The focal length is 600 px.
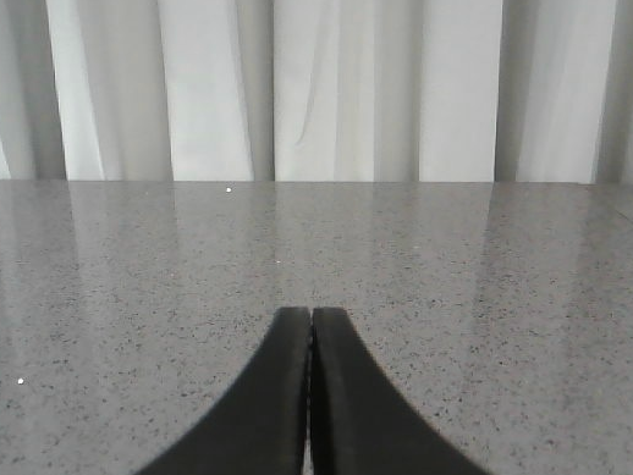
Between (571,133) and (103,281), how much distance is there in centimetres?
56.0

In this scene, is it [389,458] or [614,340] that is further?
[614,340]

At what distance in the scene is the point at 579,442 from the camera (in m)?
0.33

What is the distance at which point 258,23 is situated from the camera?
69.9 centimetres

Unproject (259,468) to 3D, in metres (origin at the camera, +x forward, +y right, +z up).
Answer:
(0.065, -0.006, -0.024)

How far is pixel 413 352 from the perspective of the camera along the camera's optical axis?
16.12 inches

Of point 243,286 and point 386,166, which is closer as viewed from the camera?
point 243,286

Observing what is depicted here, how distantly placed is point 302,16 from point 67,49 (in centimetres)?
28.0

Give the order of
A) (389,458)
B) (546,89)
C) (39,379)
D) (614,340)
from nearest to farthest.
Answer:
1. (389,458)
2. (39,379)
3. (614,340)
4. (546,89)

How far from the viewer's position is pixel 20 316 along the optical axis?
0.45 metres

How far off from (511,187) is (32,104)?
0.61 metres

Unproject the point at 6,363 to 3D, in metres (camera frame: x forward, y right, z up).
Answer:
(0.393, -0.199, -0.081)

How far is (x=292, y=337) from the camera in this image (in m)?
0.10

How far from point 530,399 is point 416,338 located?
8.7cm

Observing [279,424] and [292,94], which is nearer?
[279,424]

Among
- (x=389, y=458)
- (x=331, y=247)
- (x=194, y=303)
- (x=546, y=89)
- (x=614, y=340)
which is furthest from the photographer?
(x=546, y=89)

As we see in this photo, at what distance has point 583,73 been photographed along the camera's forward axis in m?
0.69

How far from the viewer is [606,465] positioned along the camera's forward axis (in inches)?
12.41

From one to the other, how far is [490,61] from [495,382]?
443 millimetres

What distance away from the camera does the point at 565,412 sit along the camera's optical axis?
35.4 centimetres

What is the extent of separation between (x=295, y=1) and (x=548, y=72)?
1.002ft

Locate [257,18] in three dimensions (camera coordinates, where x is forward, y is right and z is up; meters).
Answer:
(0.696, -0.070, 0.257)

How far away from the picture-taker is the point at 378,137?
0.74 metres
